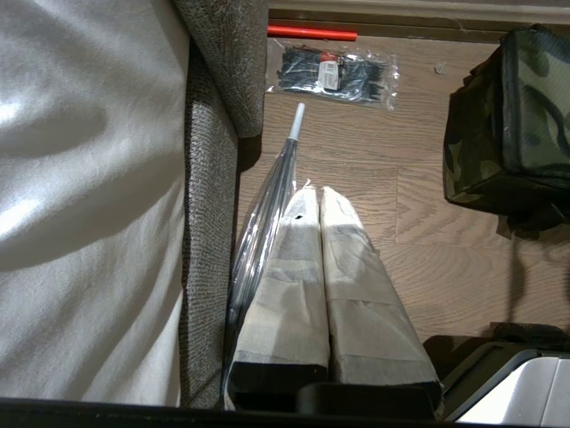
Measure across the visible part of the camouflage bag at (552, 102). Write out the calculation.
True size: about 26.5 cm
Opposite edges: (552, 32), (552, 226)
Apparent size = 226 - 32 = 194 px
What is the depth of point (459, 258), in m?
0.641
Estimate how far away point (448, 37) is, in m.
0.678
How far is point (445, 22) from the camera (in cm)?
64.4
